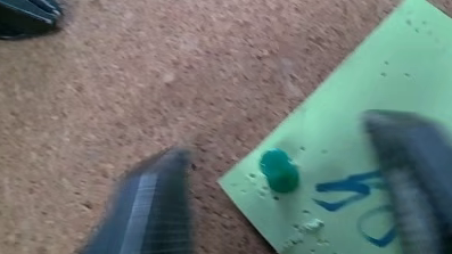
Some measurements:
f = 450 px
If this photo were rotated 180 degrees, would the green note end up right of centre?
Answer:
no
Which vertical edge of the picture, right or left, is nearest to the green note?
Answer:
right
